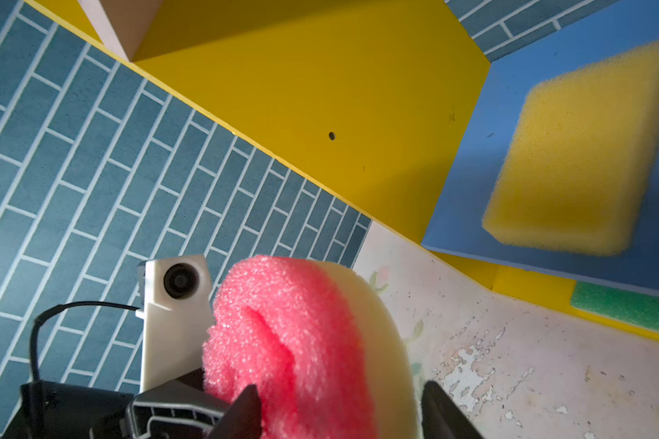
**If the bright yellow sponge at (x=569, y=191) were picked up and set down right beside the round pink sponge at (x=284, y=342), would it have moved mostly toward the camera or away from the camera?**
Toward the camera.

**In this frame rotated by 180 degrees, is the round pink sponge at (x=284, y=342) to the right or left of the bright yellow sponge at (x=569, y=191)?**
Right.

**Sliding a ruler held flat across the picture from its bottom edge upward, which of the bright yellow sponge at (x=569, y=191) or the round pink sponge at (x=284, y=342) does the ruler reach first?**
The round pink sponge.

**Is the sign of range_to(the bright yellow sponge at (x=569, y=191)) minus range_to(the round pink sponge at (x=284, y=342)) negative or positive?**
Positive.

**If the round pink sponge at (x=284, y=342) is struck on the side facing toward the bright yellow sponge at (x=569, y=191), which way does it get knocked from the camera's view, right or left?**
Left.

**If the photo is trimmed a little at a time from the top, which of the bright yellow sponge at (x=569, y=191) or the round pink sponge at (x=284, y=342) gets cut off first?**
The bright yellow sponge.

